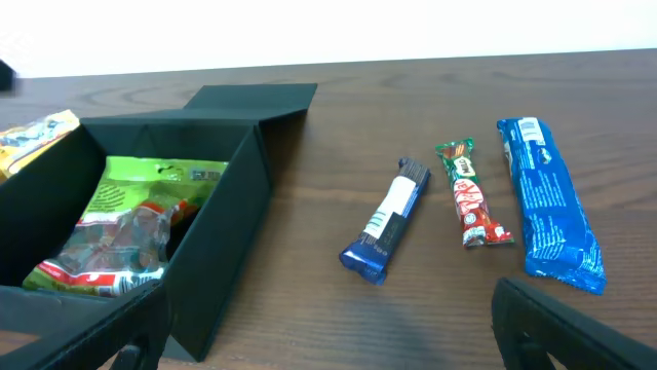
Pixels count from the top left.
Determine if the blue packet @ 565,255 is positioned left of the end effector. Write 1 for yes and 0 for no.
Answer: 0
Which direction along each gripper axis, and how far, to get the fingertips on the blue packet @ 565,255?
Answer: 6.5 inches to the right, 2.7 inches down, 4.6 inches forward
